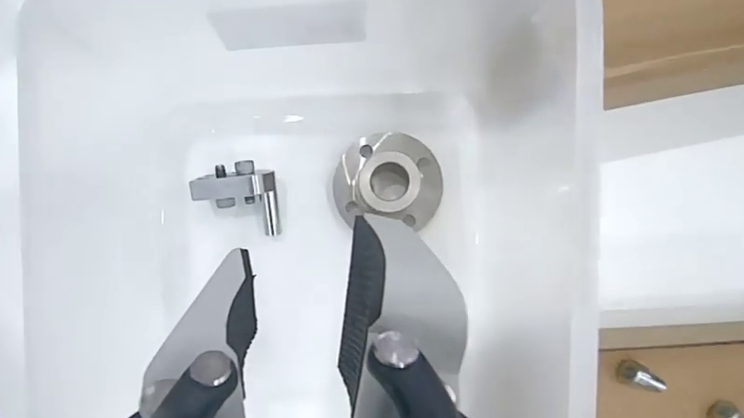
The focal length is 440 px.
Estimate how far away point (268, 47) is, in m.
0.192
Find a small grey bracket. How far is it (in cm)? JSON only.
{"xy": [243, 183], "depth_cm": 23.5}
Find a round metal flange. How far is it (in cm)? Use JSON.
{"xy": [387, 173], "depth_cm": 22.6}
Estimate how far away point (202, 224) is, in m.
0.249
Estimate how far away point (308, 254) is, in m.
0.243
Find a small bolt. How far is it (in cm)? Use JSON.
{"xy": [723, 413], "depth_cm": 21.4}
